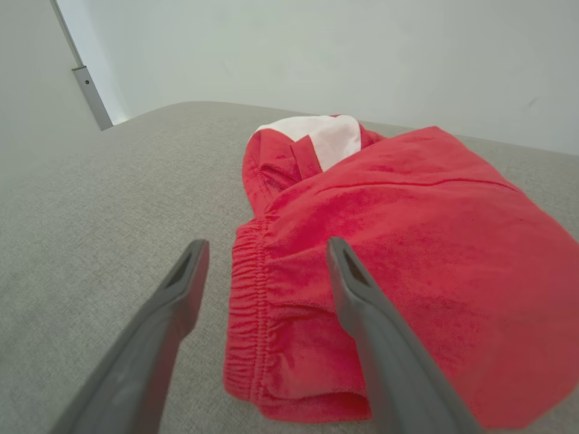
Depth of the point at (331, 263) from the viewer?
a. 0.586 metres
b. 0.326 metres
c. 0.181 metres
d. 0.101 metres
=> d
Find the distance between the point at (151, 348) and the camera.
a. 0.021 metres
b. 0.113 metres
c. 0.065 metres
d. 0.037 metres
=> c
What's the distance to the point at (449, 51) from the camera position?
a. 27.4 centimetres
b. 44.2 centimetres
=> b
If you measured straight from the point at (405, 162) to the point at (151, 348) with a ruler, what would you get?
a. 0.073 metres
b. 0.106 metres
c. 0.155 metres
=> c
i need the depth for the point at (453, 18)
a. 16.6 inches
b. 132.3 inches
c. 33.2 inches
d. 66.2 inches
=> a
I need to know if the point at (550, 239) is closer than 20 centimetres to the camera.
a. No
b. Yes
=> b
